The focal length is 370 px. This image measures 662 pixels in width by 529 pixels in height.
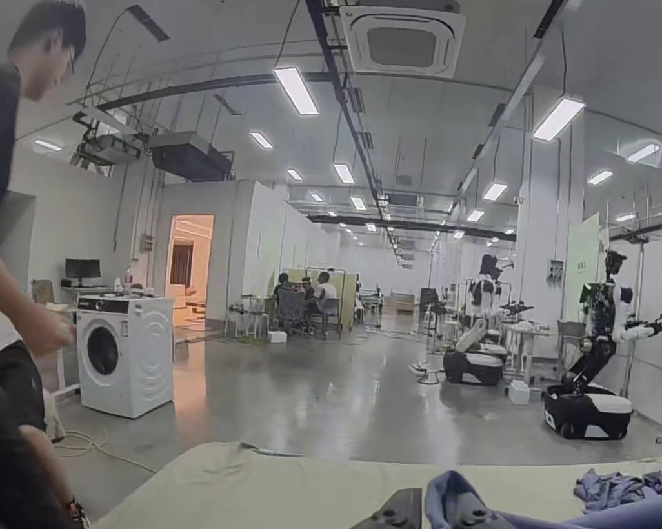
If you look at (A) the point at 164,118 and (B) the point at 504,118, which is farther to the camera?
(A) the point at 164,118

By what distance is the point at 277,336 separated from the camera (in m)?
6.368

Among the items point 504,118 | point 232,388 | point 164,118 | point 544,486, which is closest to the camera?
point 544,486

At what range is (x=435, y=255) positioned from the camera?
26.562ft

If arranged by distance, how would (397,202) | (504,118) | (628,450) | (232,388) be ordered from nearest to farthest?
(628,450), (232,388), (504,118), (397,202)

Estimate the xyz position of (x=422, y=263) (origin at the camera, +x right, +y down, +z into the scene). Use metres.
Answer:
(2.054, -0.044, 8.175)

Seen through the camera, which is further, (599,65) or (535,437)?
(599,65)

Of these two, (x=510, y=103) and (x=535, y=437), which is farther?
(x=510, y=103)

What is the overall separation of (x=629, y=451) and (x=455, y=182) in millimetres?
7650

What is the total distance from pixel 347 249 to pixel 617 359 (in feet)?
20.839

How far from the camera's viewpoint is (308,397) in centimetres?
329.0

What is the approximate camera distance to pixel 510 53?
16.714 ft

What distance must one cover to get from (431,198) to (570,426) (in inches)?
279.96

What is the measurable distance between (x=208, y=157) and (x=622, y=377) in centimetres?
747.7

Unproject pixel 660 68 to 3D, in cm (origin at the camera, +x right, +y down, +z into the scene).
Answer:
(483.9, -360.7, 376.4)

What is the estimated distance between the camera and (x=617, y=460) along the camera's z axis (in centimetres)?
166.4

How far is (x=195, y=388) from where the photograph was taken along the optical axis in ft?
11.012

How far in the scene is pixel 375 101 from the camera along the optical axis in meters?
7.697

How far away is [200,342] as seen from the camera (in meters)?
5.835

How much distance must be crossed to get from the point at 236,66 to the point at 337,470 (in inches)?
283.07

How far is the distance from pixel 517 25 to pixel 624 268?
399.6 centimetres

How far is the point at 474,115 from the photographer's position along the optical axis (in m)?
7.202

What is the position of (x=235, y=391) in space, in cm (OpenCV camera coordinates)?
(-95.6, 115.8, 334.9)
